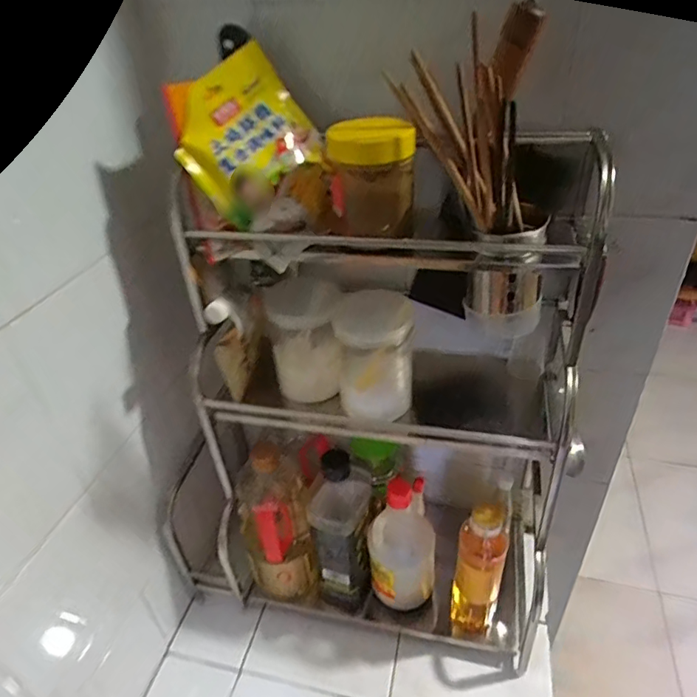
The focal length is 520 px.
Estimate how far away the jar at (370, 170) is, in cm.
48.7
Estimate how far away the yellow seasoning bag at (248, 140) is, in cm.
49.6
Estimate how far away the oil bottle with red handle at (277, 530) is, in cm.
69.4
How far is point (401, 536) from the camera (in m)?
0.65
